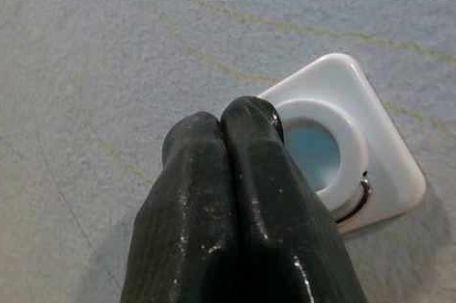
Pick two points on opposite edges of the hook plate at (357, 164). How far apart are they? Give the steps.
Physical span ~ 4.1 cm
Endpoints: (300, 70), (391, 218)
Span in the image = sqrt((391 - 300)**2 + (218 - 70)**2) = 174 px
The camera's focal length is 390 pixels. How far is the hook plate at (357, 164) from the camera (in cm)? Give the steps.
Depth = focal length * physical span / span in the image = 390 * 4.1 / 174 = 9.2 cm
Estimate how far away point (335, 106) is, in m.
0.09
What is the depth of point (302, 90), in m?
0.10
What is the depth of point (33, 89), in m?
0.17
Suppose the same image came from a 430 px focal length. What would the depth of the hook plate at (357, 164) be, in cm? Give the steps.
Depth = focal length * physical span / span in the image = 430 * 4.1 / 174 = 10.1 cm
